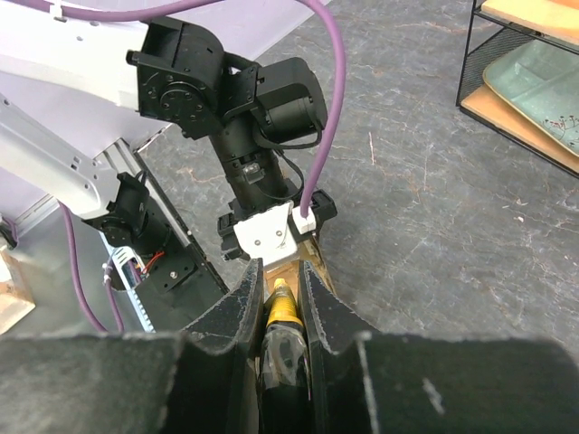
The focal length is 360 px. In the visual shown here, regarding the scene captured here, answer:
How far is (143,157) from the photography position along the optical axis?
727mm

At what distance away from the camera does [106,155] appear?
2.522 feet

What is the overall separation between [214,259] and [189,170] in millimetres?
204

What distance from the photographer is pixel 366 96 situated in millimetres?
621

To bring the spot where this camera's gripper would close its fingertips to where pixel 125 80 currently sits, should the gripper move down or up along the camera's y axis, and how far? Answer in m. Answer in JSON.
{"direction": "up", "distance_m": 0.129}

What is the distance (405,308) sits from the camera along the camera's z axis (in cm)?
43.5

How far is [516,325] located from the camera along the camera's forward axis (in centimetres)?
39.2

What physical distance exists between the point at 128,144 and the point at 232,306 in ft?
2.617

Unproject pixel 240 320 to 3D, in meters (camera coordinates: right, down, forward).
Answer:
(-0.012, 0.025, 0.085)

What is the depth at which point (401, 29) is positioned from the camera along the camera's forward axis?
67.7cm

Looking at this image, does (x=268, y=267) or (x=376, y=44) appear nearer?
(x=268, y=267)

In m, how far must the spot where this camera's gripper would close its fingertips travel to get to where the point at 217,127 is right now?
0.205

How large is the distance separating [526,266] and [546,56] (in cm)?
31.8

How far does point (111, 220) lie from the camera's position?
463 millimetres

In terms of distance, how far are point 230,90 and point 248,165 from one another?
0.235ft

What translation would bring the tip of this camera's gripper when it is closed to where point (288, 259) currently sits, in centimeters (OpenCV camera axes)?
(0.2, 1.6, 16.4)

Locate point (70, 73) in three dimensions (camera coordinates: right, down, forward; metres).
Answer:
(-0.168, -0.112, 0.270)

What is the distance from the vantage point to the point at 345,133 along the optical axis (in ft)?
1.954

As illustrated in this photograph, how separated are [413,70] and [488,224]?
1.039ft

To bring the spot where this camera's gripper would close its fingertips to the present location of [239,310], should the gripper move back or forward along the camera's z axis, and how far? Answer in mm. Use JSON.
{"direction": "back", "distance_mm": 58}

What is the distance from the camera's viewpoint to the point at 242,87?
1.028 ft

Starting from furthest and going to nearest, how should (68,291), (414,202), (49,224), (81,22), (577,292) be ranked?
(49,224)
(68,291)
(414,202)
(577,292)
(81,22)

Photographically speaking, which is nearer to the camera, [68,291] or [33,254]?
[68,291]

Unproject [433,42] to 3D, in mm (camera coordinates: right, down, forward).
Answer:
(264, -319, 635)

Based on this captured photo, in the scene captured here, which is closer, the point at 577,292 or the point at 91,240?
the point at 577,292

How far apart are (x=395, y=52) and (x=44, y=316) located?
780 millimetres

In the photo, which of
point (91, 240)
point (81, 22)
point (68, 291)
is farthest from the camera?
point (91, 240)
